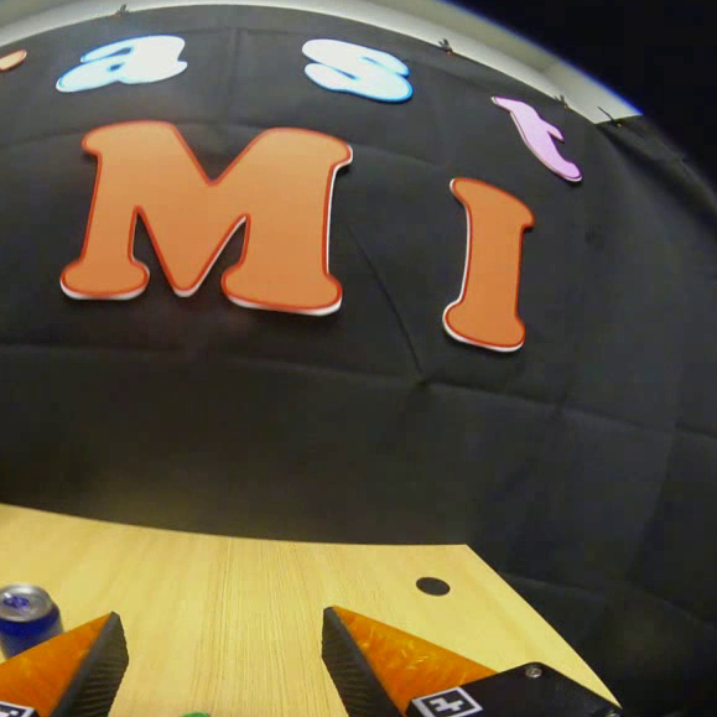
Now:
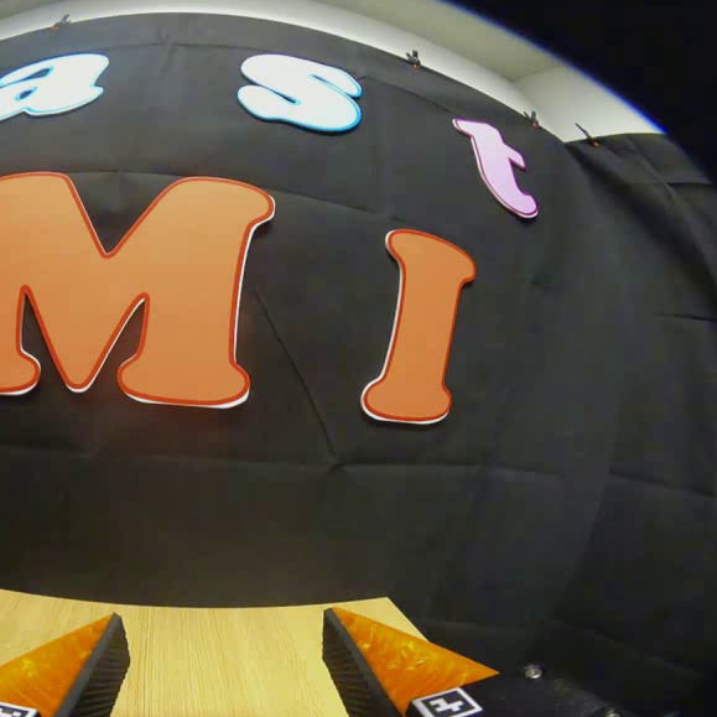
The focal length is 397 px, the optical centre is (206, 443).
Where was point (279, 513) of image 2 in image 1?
[369, 430]
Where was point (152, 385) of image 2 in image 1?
[253, 290]
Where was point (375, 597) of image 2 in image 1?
[455, 543]
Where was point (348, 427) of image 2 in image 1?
[432, 345]
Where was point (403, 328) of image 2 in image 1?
[474, 260]
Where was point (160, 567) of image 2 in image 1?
[248, 485]
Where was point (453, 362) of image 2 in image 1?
[523, 296]
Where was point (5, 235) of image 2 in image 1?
[118, 168]
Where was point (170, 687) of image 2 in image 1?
[249, 608]
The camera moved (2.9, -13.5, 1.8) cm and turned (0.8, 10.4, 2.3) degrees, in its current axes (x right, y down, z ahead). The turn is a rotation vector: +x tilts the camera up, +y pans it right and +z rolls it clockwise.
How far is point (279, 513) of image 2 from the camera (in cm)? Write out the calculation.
In image 1: (369, 430)
Lens distortion: too large to triangulate
Estimated depth ≈ 55.6 cm
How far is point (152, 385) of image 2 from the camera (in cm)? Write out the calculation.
In image 1: (253, 290)
Lens distortion: too large to triangulate
Estimated depth ≈ 46.0 cm
